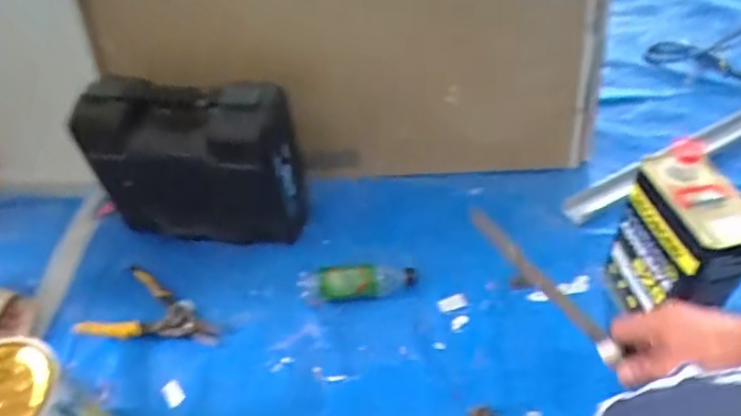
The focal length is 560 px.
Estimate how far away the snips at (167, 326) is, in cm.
95.4
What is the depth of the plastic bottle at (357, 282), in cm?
94.4
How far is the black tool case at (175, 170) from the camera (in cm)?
96.3
